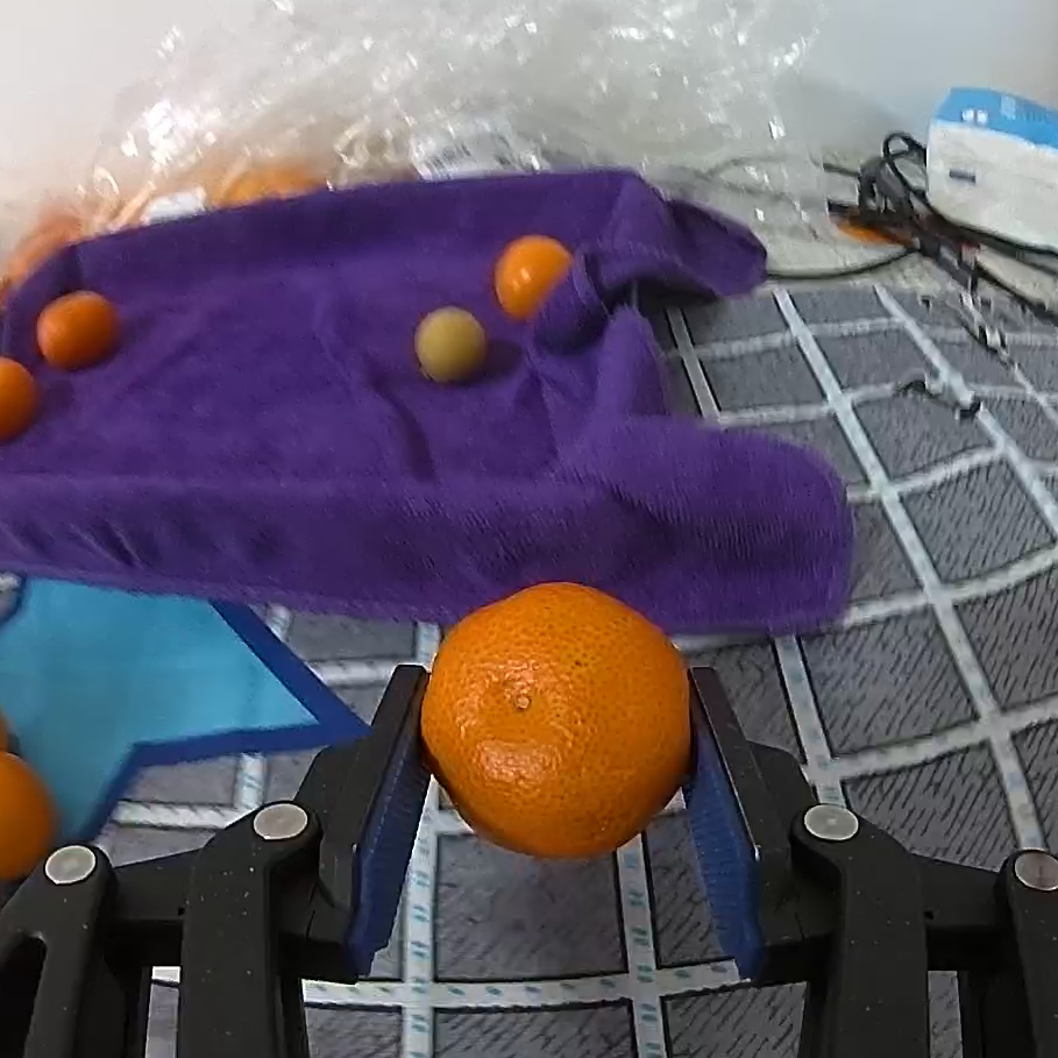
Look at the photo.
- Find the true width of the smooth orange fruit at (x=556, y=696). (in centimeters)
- about 3.8cm
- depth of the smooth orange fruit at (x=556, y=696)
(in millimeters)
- about 93mm
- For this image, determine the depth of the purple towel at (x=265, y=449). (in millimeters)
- about 224mm
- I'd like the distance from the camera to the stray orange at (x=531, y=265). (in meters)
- about 0.246m
